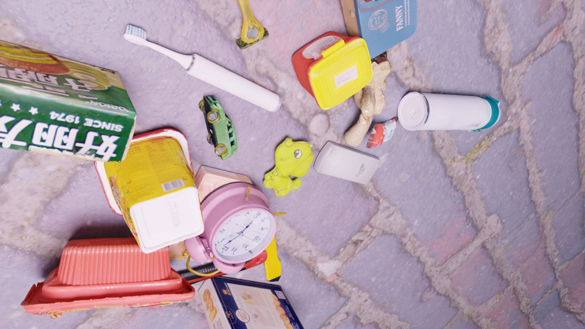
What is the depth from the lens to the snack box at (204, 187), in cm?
64.1
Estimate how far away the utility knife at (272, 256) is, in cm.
75.2
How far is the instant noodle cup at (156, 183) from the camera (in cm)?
51.8
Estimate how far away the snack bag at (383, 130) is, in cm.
71.8
